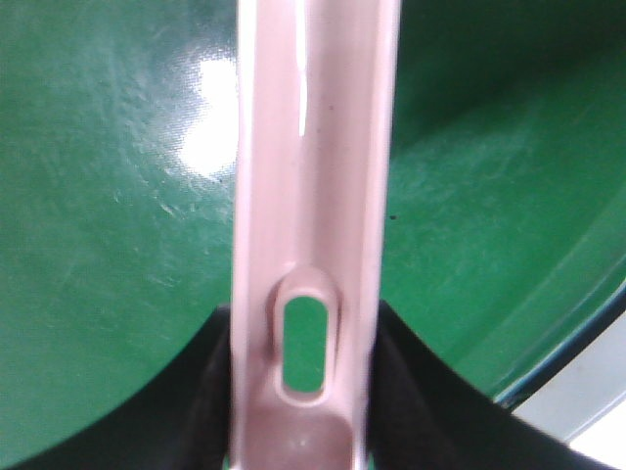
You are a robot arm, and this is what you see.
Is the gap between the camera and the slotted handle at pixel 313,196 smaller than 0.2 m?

Yes.

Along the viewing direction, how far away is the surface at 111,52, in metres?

0.186 m.

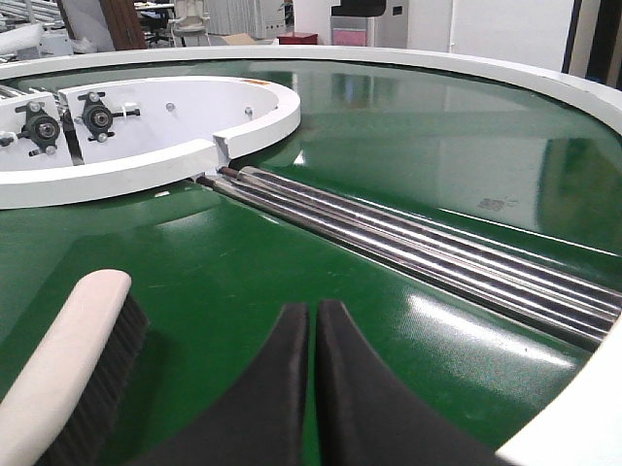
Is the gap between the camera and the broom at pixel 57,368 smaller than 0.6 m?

Yes.

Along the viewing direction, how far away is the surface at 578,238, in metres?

0.460 m.

